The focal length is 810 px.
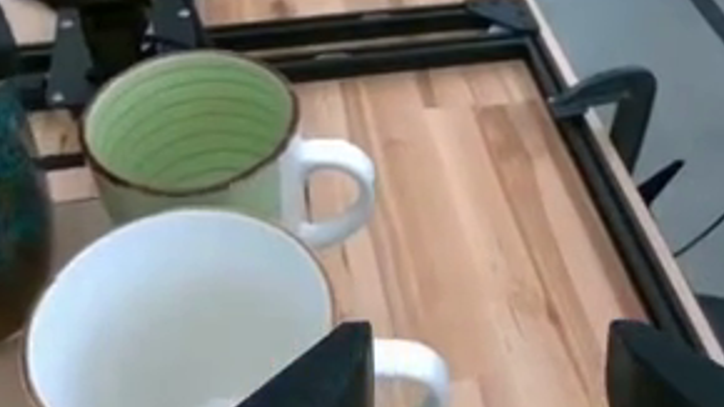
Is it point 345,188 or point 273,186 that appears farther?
point 345,188

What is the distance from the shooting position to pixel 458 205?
63.9 centimetres

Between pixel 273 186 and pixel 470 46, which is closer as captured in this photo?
pixel 273 186

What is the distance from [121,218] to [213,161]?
0.150 feet

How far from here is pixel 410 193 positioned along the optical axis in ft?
2.127

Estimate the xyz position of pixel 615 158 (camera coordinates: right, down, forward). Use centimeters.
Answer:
(21.4, -3.8, 66.4)

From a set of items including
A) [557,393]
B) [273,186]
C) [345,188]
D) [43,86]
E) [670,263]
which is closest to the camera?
[273,186]

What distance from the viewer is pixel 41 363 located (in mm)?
242

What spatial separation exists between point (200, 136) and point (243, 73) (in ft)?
0.107

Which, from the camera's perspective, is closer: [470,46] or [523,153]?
[523,153]

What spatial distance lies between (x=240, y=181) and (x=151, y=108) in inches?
2.64

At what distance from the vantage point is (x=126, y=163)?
0.330m

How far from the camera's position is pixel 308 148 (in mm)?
335

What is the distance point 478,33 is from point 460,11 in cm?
3.7

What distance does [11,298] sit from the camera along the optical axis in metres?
0.349

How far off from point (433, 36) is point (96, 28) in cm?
30.6

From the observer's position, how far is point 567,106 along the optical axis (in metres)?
0.694

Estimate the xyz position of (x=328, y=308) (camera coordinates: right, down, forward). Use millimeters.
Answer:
(-10, 33, 254)

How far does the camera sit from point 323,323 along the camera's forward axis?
251mm

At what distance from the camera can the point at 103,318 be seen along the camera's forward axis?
258mm

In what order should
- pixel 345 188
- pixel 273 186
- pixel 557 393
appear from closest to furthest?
1. pixel 273 186
2. pixel 557 393
3. pixel 345 188

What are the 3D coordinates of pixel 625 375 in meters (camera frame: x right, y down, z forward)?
(0.032, 0.021, 0.096)

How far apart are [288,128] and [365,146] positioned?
0.364m
